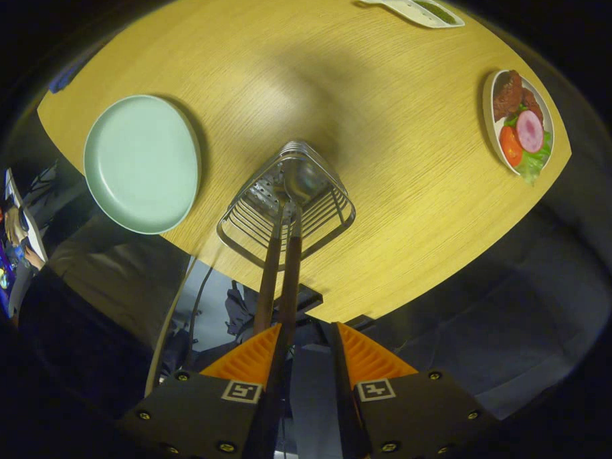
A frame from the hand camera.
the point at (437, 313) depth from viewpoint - 563 millimetres
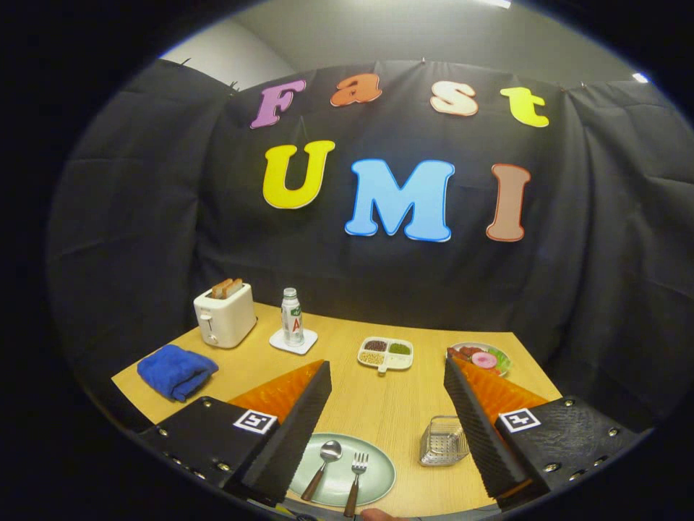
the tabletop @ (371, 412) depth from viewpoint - 378 millimetres
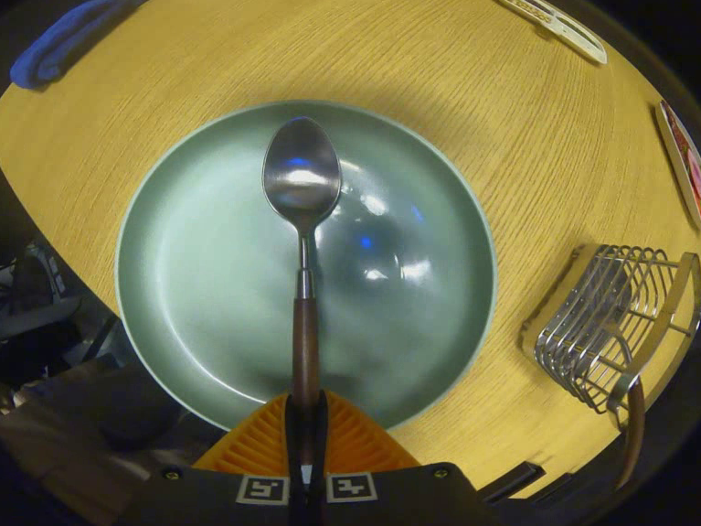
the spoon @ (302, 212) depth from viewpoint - 147 millimetres
